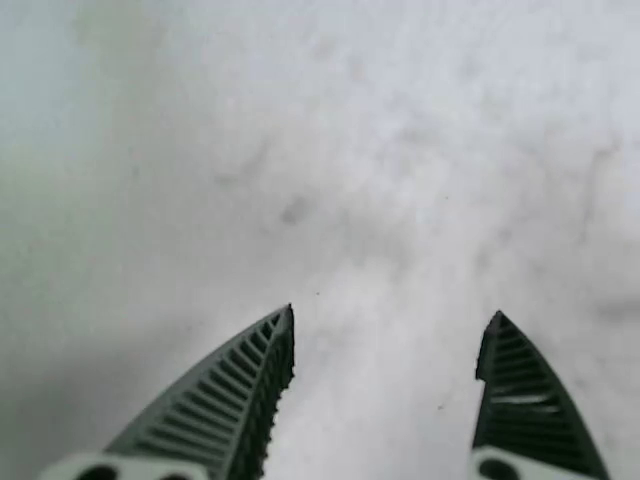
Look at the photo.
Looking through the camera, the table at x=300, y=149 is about 148mm away.
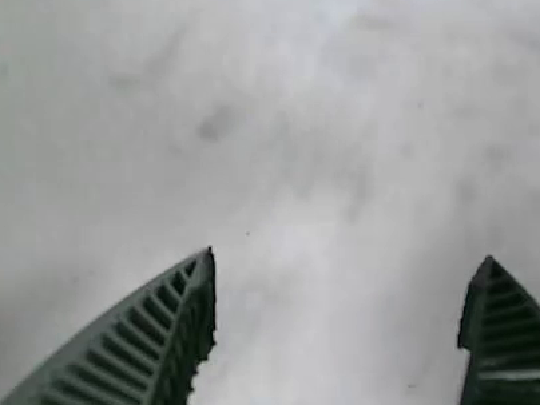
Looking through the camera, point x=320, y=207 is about 148mm away.
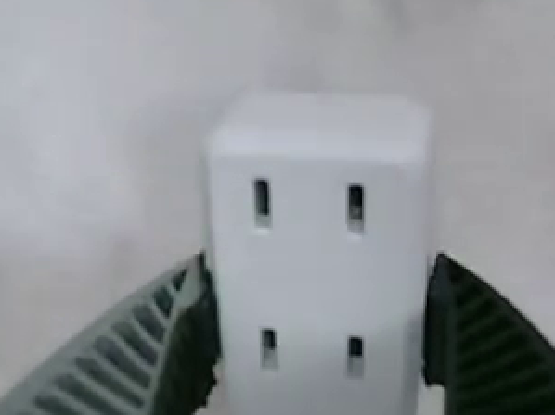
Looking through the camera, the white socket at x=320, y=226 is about 108mm away.
